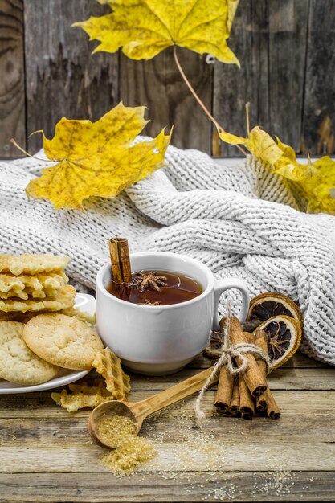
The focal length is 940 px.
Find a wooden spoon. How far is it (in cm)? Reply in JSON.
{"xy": [144, 405], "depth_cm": 65.4}
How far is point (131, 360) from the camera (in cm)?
68.5
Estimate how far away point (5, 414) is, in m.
0.658
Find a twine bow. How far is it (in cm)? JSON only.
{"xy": [228, 361], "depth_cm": 68.8}
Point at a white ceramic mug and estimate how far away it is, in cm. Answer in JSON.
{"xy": [162, 324], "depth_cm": 66.9}
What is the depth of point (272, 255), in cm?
76.2
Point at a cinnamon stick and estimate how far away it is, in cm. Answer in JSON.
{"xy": [267, 394], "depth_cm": 66.8}
